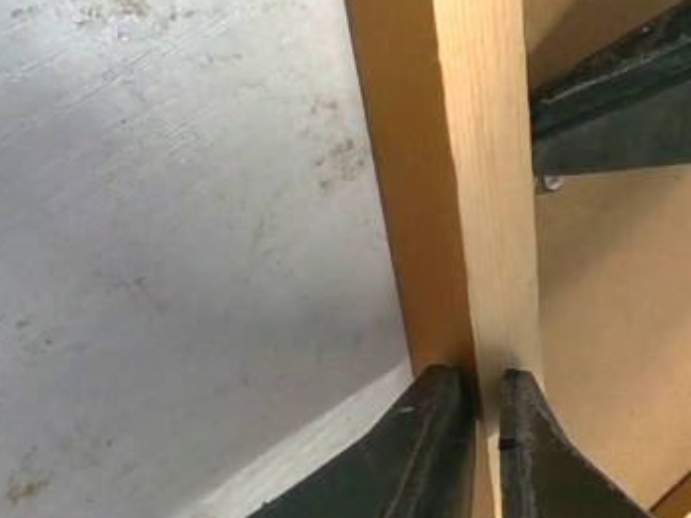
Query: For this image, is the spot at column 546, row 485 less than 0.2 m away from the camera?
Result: Yes.
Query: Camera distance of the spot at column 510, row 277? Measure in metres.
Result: 0.129 m.
